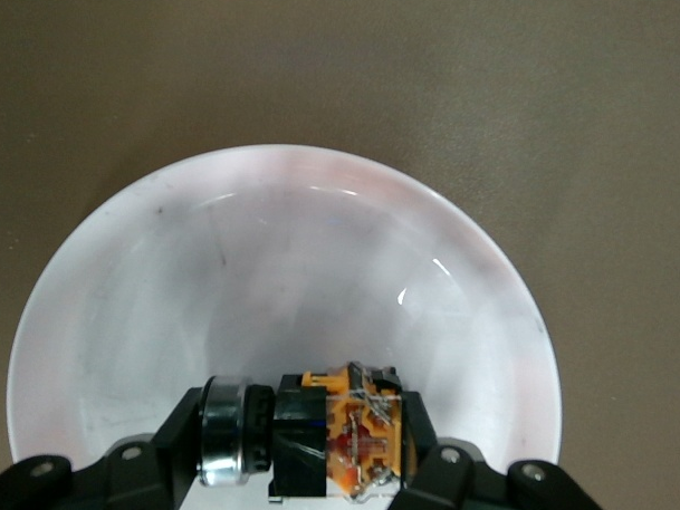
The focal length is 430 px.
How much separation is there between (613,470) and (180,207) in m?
0.19

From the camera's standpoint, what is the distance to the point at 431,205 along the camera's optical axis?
0.14 meters

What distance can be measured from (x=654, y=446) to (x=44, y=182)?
25.0 centimetres

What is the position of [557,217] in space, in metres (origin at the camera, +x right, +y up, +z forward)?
(0.078, 0.014, 0.154)

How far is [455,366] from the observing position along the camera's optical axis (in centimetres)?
15.8

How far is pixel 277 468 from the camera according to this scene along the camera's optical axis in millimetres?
133

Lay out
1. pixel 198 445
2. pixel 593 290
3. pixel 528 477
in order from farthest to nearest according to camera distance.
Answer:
pixel 593 290 > pixel 198 445 > pixel 528 477

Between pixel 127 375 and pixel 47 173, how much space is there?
0.08m

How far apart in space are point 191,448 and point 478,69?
156 mm

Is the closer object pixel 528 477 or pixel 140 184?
pixel 528 477

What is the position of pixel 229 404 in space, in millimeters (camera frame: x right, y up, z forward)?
(-35, -48, 138)

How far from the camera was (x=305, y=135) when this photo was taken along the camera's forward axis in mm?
152

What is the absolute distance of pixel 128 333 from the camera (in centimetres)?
15.8

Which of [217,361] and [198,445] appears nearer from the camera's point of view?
[198,445]

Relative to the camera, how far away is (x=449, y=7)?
0.14 meters

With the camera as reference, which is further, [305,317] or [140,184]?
[305,317]

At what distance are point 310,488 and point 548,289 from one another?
4.21 inches

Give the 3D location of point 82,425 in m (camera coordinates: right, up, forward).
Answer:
(-0.097, -0.065, 0.161)

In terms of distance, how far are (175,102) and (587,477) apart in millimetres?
209

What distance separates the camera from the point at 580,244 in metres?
0.15

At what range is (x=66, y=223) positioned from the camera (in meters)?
0.16

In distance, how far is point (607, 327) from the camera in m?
0.16

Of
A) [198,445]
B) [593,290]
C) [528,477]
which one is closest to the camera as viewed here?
[528,477]
